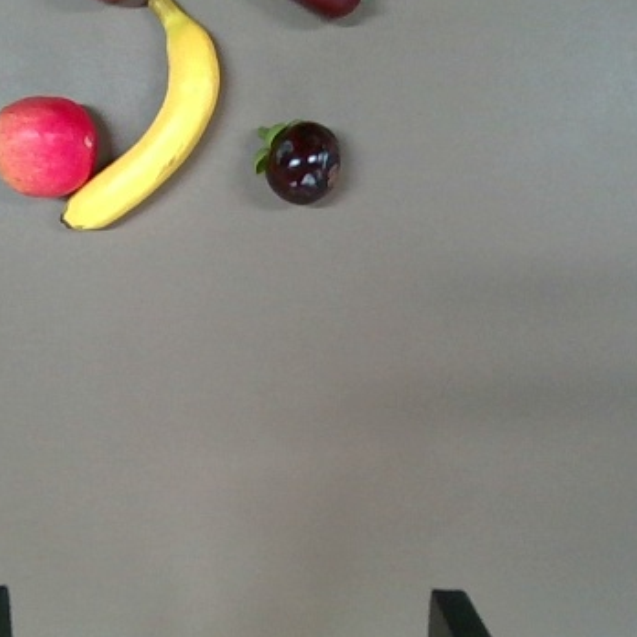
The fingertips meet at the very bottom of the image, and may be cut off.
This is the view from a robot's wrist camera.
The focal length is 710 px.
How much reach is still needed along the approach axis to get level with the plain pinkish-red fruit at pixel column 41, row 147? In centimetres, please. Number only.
36.4
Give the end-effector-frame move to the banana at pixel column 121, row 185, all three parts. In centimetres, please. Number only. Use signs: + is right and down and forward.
[-10.0, -16.0, +39.8]
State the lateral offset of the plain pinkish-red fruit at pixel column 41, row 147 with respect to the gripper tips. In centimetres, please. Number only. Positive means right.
-15.1
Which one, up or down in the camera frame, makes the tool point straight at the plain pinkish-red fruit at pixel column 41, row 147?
up
